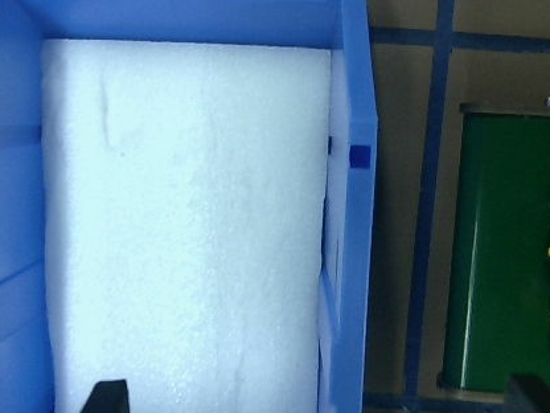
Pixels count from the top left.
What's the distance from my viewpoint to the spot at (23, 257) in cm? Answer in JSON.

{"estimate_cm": 35.1}

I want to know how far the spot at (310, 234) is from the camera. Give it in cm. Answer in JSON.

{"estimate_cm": 36.4}

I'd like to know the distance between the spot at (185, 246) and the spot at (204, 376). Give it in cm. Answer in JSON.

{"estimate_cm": 8.0}

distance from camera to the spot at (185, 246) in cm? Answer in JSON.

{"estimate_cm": 36.7}

